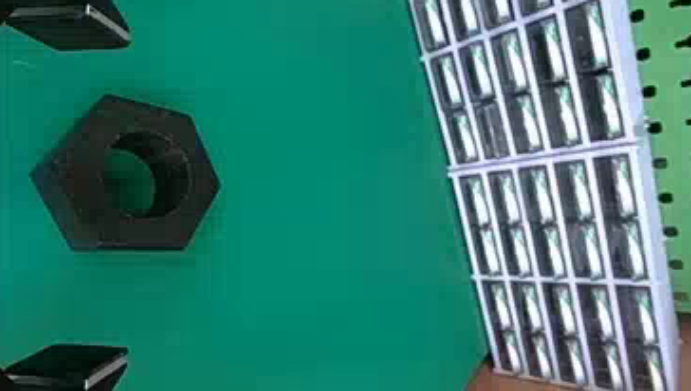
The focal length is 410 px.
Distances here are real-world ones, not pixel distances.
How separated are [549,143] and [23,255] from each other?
52.6 cm

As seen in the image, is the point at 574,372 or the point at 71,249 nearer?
the point at 71,249

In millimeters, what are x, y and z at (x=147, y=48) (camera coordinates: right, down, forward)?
(-143, -106, 287)

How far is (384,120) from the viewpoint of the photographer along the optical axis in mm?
498

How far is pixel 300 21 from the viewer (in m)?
0.408

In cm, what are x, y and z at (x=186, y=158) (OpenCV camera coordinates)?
(-9.8, -2.3, 24.7)

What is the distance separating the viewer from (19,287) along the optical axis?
0.218m

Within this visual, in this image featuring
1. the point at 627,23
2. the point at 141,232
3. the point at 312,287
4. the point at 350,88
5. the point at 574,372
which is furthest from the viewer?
the point at 574,372

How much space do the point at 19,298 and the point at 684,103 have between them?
2.348ft

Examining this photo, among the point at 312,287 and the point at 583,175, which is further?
the point at 583,175

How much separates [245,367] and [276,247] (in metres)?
0.100

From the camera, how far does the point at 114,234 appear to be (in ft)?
0.695

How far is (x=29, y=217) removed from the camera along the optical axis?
22.4 cm

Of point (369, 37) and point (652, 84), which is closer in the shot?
point (369, 37)

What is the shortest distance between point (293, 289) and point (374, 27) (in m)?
0.331

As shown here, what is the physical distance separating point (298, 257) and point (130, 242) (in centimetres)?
17.7

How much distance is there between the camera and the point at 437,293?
1.802 ft

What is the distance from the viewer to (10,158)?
0.220 metres

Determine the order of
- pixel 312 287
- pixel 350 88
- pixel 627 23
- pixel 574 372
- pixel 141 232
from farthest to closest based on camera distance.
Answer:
1. pixel 574 372
2. pixel 627 23
3. pixel 350 88
4. pixel 312 287
5. pixel 141 232

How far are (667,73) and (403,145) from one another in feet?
1.160

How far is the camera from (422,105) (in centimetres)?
56.7

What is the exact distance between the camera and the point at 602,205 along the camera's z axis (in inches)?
19.36

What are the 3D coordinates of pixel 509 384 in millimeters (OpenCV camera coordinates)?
(245, 283, 620)
